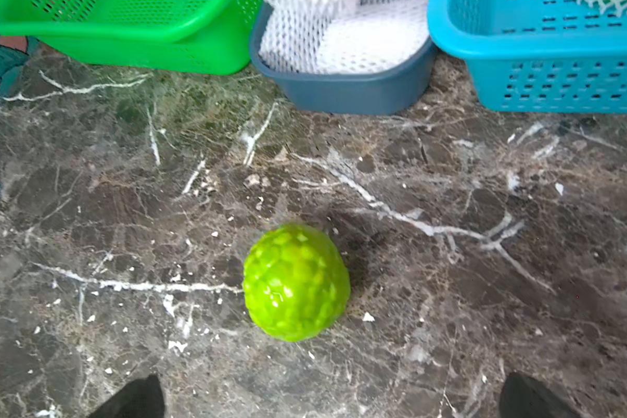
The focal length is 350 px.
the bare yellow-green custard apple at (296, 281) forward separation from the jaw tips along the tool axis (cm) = 10.9
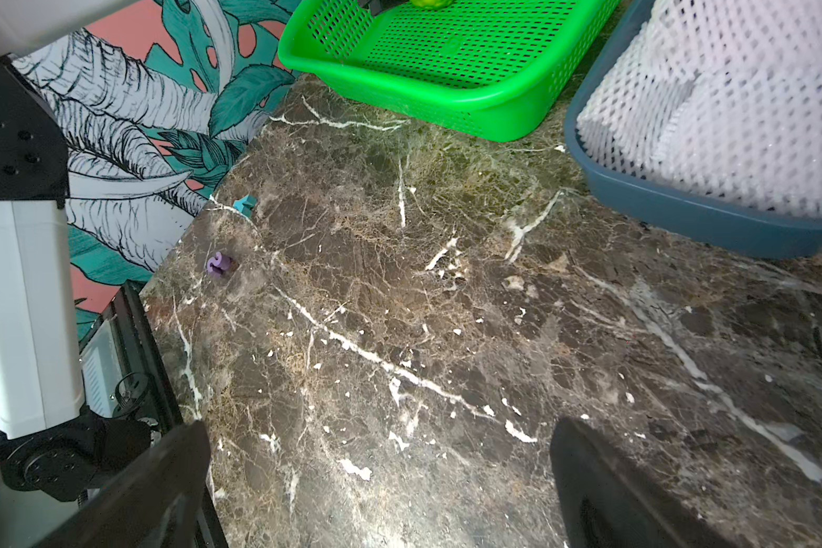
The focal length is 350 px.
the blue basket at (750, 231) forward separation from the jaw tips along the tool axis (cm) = 11.1
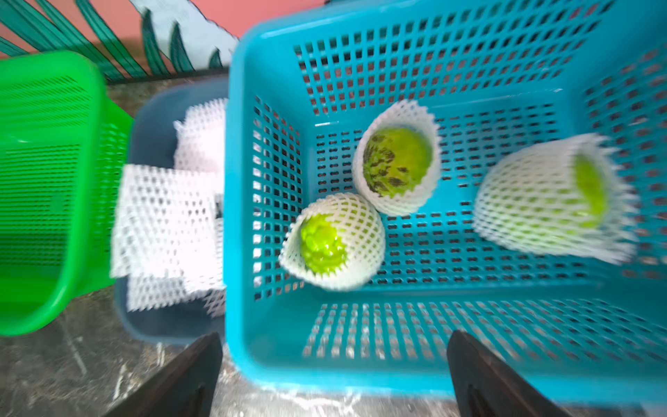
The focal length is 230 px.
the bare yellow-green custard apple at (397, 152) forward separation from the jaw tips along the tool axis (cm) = 13.4
